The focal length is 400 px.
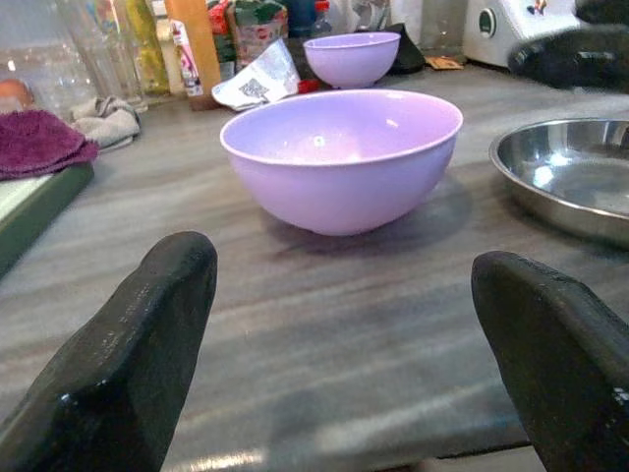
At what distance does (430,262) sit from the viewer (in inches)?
8.53

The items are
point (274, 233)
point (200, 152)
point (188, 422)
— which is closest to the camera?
point (188, 422)

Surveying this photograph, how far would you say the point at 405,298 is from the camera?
0.195 m

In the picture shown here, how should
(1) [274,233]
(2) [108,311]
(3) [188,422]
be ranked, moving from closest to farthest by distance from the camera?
1. (2) [108,311]
2. (3) [188,422]
3. (1) [274,233]

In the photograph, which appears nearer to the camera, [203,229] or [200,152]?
[203,229]

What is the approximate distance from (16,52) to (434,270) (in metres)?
0.682

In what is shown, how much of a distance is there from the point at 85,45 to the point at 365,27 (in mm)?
423

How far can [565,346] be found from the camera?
0.067 meters

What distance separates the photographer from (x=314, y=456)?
138mm

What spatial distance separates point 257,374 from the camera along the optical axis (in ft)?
0.539

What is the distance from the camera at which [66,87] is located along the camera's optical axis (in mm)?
573

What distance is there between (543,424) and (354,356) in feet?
0.323

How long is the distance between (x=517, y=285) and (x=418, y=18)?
0.699 metres

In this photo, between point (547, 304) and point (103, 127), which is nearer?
point (547, 304)

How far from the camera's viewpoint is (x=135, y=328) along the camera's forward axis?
0.202ft

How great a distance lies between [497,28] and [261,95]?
13.01 inches

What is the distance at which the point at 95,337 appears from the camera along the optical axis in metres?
0.060

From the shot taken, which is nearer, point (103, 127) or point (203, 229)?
point (203, 229)

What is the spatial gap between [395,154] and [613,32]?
111mm

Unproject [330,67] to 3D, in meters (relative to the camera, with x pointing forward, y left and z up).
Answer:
(0.553, -0.017, 0.235)

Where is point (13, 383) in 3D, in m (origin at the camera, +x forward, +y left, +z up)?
(0.172, 0.133, -0.064)

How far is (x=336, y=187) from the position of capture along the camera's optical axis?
0.621 ft

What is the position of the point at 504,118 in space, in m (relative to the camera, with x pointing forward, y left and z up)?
(0.409, -0.193, 0.122)
